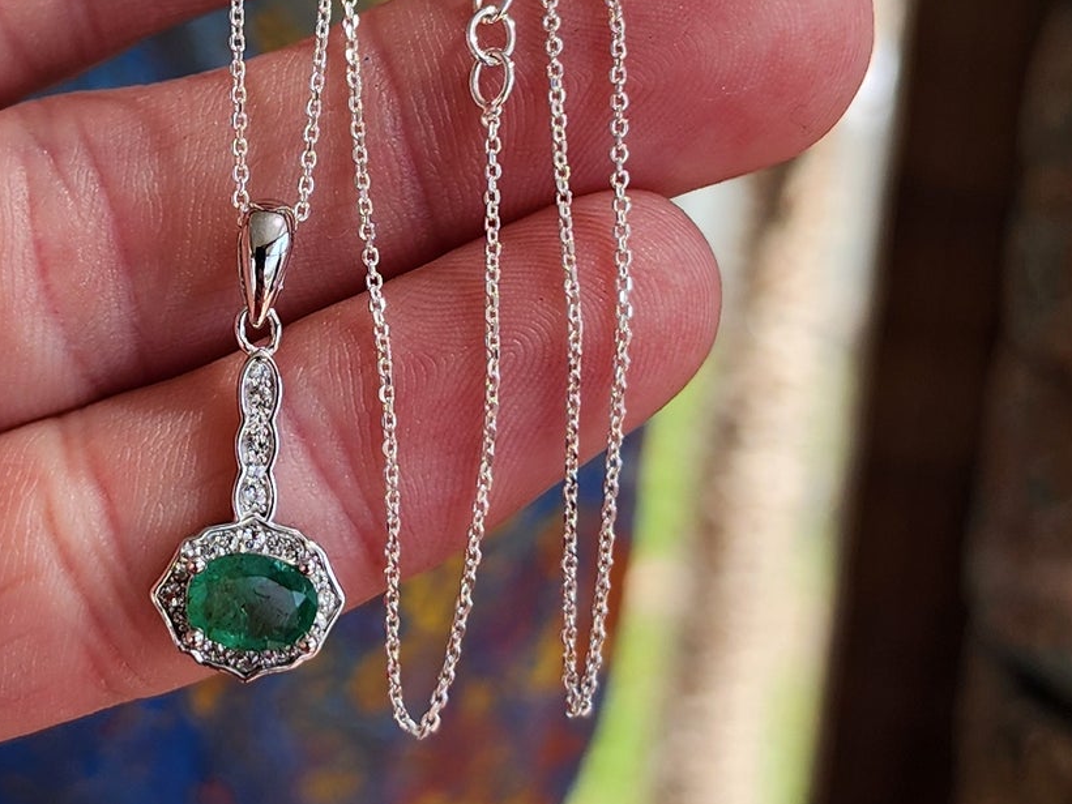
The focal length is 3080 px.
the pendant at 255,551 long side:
1.1 inches
